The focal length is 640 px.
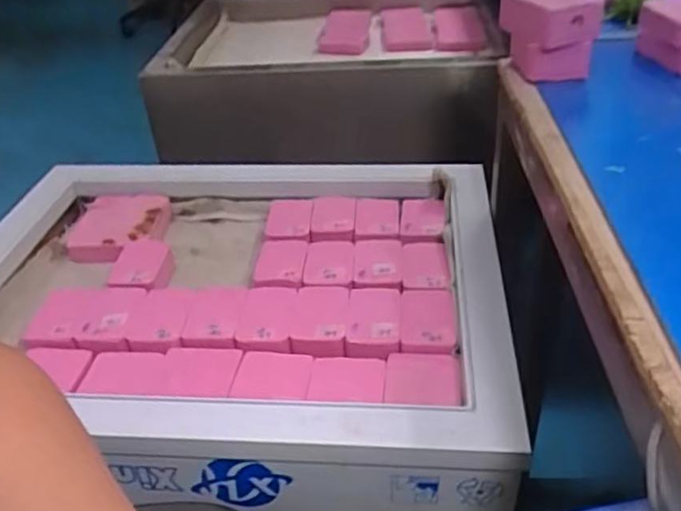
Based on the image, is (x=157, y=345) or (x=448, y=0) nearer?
(x=157, y=345)

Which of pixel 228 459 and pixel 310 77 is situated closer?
pixel 228 459

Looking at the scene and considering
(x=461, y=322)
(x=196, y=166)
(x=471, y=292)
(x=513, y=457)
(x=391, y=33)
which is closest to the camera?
(x=513, y=457)

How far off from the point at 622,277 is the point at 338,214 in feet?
1.388

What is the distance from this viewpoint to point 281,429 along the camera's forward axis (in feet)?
1.396

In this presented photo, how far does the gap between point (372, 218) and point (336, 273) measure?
0.113 m

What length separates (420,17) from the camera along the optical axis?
115.4cm

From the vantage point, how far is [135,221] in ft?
2.296

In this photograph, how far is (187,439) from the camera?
42.3cm

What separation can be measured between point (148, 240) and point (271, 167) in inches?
6.87

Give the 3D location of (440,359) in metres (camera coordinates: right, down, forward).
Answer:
(0.081, 0.084, 0.513)

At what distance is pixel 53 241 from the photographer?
2.272ft

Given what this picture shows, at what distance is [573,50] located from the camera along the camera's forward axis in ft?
1.585

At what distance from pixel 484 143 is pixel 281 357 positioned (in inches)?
19.65

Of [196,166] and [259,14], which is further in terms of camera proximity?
[259,14]

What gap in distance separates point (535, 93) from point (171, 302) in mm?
347

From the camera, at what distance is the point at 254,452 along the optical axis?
0.427 metres

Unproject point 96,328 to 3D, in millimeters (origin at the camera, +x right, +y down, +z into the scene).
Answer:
(-207, 63, 544)

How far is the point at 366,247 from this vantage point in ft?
2.086

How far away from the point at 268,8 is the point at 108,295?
720 millimetres

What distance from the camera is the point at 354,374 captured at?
0.518 metres

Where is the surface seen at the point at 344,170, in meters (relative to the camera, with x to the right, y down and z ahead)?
(0.004, -0.096, 0.741)

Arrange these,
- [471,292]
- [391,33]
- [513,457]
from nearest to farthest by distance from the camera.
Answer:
[513,457], [471,292], [391,33]
